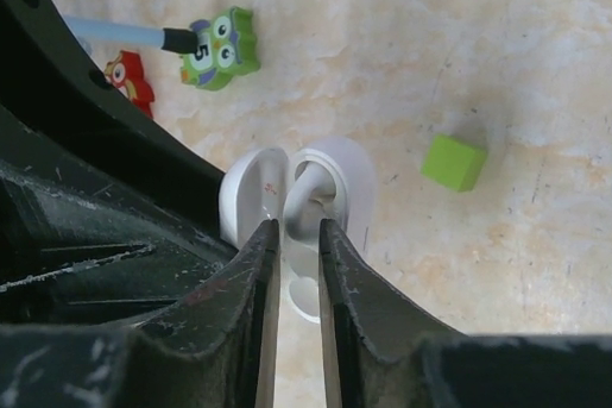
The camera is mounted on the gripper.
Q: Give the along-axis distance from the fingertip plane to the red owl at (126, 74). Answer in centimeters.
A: 27.4 cm
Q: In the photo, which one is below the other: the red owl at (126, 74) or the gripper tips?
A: The gripper tips
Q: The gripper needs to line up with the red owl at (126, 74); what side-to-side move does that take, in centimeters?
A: 16.3 cm left
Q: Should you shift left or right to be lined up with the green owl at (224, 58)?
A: Left
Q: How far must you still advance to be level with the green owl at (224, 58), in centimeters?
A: 23.0 cm
